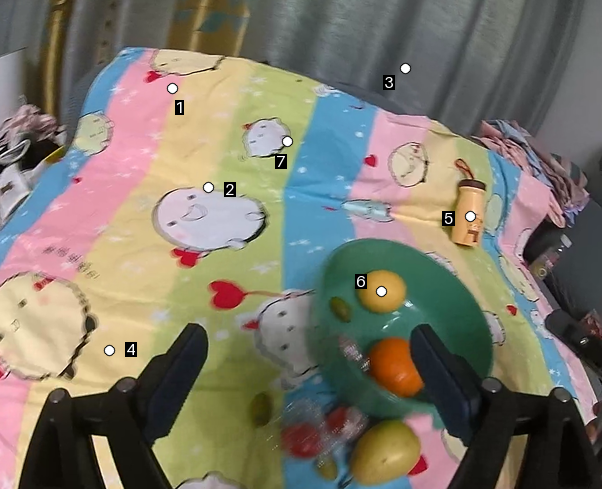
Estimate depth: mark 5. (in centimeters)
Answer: 49.4
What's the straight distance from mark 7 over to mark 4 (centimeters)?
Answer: 41.8
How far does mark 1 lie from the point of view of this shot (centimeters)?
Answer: 39.8
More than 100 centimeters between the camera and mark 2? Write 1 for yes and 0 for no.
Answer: 0
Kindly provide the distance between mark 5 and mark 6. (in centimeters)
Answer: 33.4
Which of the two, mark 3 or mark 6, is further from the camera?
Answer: mark 3
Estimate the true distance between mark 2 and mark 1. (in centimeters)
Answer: 20.1
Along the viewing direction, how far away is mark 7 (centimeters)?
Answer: 46.8
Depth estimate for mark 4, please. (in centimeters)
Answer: 20.2
